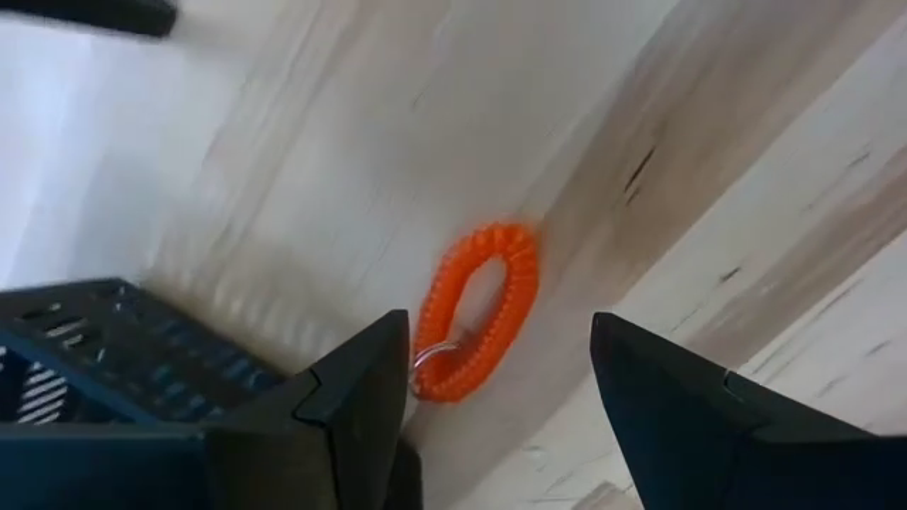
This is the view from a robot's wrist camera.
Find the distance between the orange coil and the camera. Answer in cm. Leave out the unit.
14.7
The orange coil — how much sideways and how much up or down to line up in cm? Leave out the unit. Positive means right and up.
[-1.0, -3.0]
